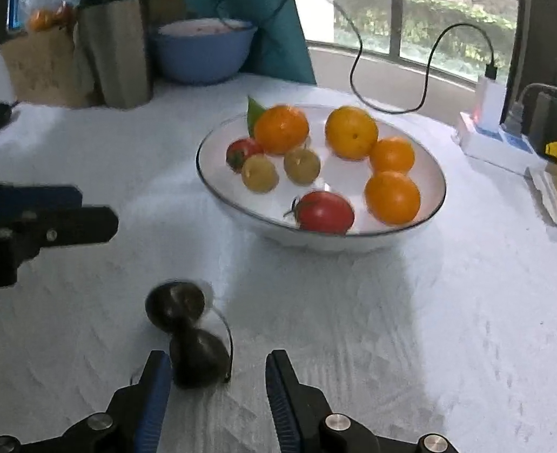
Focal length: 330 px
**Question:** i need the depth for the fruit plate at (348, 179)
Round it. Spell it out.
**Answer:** Ten inches

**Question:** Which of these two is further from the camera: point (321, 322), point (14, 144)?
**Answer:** Point (14, 144)

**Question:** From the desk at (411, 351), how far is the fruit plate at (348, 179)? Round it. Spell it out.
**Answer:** Six inches

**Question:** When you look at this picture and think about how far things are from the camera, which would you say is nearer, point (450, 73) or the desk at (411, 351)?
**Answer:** The desk at (411, 351)

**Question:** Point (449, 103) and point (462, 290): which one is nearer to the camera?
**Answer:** Point (462, 290)

